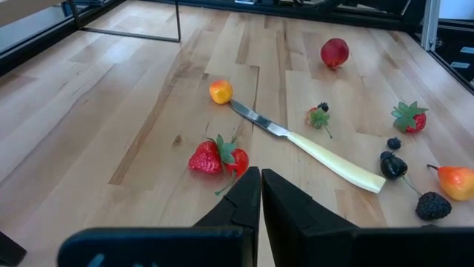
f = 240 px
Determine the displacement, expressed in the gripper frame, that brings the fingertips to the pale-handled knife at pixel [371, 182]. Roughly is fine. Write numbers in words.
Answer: right one hundred twenty millimetres, down sixty-seven millimetres, forward one hundred nine millimetres
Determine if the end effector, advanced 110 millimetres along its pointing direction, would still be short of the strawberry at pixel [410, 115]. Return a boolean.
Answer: true
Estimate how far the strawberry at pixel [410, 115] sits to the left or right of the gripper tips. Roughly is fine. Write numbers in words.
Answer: right two hundred nine millimetres
